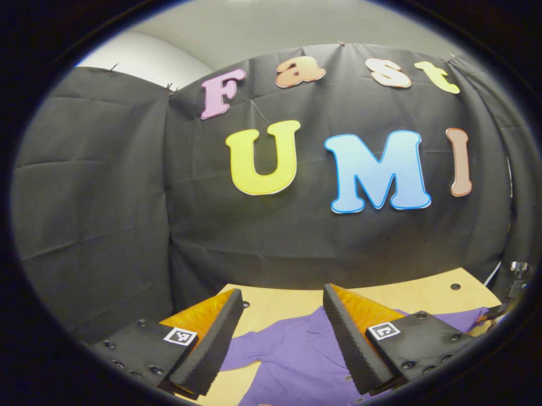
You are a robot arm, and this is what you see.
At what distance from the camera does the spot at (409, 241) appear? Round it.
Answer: Maybe 55 cm.
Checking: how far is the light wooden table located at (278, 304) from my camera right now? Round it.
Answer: Depth: 61 cm.
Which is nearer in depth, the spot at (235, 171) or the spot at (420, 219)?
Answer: The spot at (420, 219), I think.
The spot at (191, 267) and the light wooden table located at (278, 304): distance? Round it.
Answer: Best guess: 61 cm.
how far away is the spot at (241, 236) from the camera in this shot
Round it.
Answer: It's roughly 80 cm from the lens.
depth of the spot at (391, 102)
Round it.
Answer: It's roughly 53 cm from the lens.
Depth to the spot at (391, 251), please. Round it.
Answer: Maybe 58 cm.
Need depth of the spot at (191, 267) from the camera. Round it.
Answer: The depth is 95 cm.
